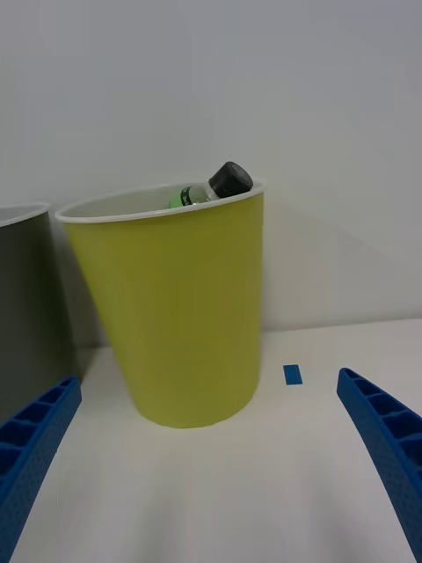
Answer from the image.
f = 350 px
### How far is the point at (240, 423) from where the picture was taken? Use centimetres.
approximately 36.0 centimetres

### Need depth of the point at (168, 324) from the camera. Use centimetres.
approximately 30.4 centimetres

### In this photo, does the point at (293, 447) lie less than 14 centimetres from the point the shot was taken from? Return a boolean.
false

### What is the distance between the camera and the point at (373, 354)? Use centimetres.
approximately 44.1 centimetres

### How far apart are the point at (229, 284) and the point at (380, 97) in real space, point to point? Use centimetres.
approximately 30.1 centimetres

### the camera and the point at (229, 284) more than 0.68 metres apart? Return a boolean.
false

